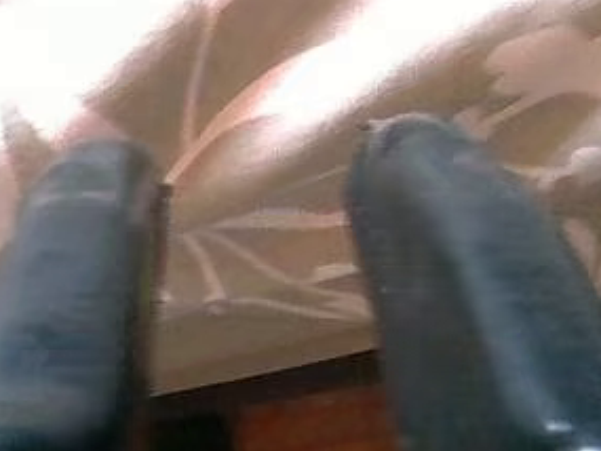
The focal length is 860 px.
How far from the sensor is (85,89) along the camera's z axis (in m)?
0.131

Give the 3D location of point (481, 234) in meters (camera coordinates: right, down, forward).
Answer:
(0.015, 0.001, 0.072)

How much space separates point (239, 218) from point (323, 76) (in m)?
0.037

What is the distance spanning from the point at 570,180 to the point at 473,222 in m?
0.101

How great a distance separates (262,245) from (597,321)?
11.7 centimetres

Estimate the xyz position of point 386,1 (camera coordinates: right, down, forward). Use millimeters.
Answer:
(14, -35, 136)

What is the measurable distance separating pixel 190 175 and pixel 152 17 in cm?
3.0

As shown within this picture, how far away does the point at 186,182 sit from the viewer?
0.486 feet

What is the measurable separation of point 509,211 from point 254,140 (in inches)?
2.83

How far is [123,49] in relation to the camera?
129mm

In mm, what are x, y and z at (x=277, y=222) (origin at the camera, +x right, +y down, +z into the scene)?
(-5, 0, 171)

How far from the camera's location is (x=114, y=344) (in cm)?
6.2

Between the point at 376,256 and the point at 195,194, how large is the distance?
0.194 ft

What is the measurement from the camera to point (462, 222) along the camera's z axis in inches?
2.94

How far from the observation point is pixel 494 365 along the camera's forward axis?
0.062 m

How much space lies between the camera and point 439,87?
0.141 metres

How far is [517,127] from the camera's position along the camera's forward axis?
15.4 cm

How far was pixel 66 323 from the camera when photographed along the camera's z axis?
0.205 feet
